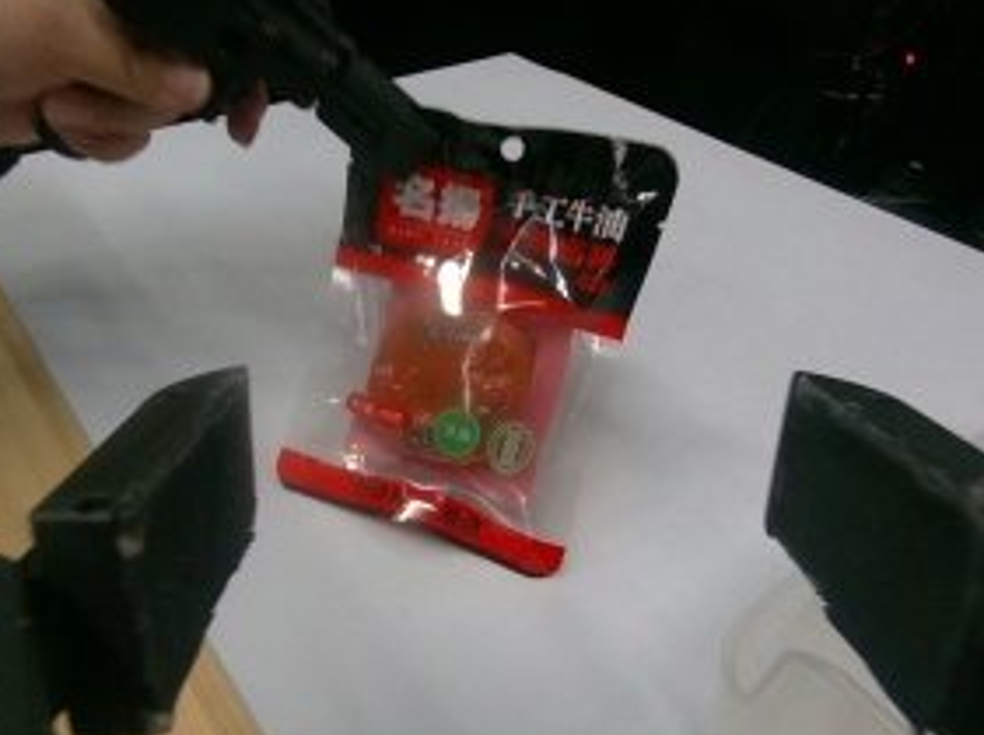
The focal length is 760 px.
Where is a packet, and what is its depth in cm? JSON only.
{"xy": [495, 246], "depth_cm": 27.8}
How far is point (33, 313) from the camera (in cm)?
38.7
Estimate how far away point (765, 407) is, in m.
0.352
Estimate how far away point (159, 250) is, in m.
0.438
